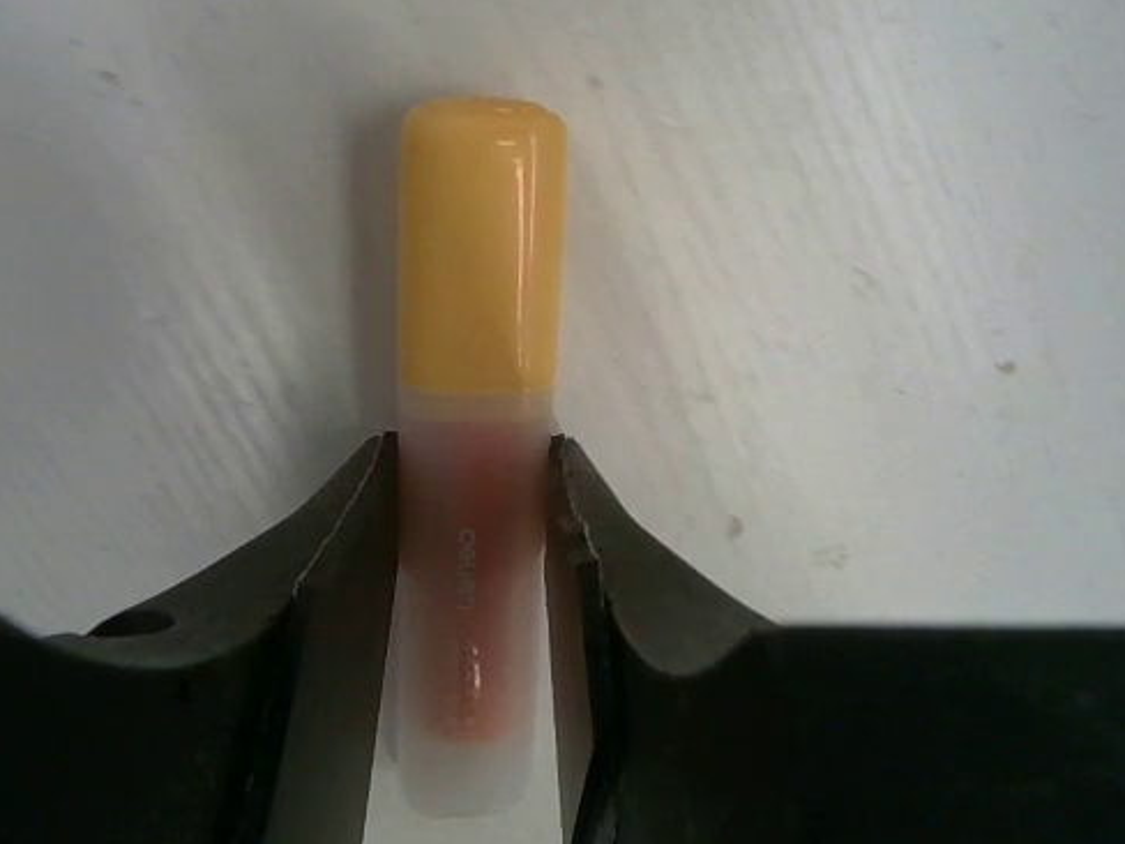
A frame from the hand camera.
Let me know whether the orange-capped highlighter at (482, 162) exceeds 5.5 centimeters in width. no
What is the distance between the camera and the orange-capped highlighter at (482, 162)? 12.3 centimeters
